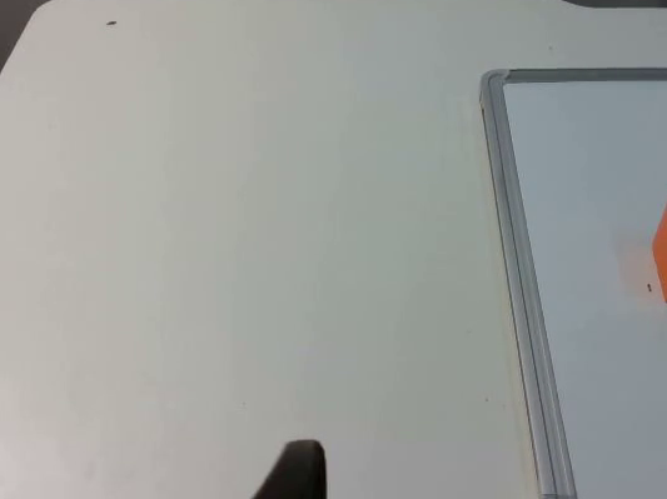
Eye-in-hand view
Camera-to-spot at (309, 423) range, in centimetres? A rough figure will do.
43

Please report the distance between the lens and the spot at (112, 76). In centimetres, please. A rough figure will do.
67

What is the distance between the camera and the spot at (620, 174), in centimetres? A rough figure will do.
55

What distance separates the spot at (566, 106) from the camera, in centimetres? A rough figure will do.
61

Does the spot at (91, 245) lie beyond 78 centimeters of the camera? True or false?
False.

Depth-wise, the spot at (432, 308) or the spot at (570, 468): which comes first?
spot at (570, 468)

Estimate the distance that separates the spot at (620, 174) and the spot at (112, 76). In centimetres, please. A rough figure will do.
42

